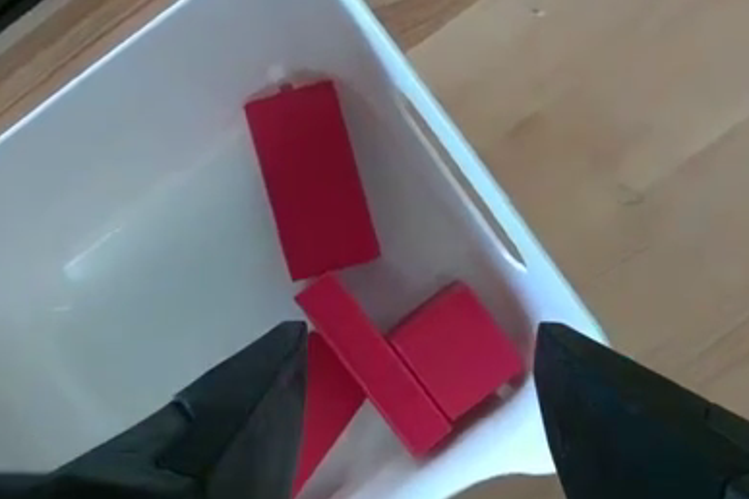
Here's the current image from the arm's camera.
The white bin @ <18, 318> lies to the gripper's left.
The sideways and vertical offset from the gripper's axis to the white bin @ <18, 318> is 13.9 centimeters left and 4.6 centimeters down.
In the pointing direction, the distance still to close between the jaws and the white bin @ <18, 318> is 10.6 centimeters.
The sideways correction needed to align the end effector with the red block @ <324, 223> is 2.7 centimeters left.
